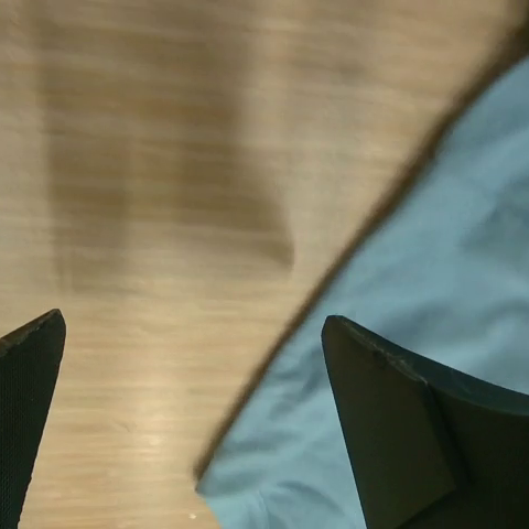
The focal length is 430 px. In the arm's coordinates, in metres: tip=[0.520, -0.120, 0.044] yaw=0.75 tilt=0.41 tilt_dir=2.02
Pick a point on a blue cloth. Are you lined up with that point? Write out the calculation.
Blue cloth: at (454, 280)
Going straight down, the gripper lands at: (190, 290)
Offset right in the picture ≈ 0.112 m
Offset up in the picture ≈ -0.003 m
Picture right, in the arm's axes = (cos(yaw), sin(yaw)) = (cos(0.75), sin(0.75)) = (0.732, 0.682)
Picture up, in the arm's axes = (-sin(yaw), cos(yaw)) = (-0.682, 0.732)
Move = offset right × picture right + offset up × picture up = 0.112 × (0.732, 0.682) + (-0.003) × (-0.682, 0.732) = (0.084, 0.074) m
New position = tip + move = (0.520, -0.120) + (0.084, 0.074) = (0.604, -0.046) m
Length of the move = √(0.084² + 0.074²) = 0.112 m
Lined up (within 0.02 m)? 0.112 ≥ 0.02, so no
